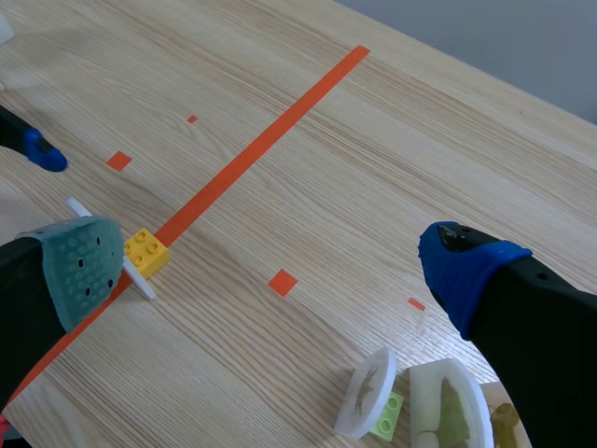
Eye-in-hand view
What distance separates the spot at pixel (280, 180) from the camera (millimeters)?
381 millimeters
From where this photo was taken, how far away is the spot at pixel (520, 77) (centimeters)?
119.3 centimeters
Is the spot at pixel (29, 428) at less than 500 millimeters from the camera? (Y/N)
Y
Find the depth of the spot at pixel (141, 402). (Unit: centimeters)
27.8 centimeters
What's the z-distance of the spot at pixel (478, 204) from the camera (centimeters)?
38.2 centimeters
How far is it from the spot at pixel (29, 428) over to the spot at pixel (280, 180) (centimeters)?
28.8 centimeters
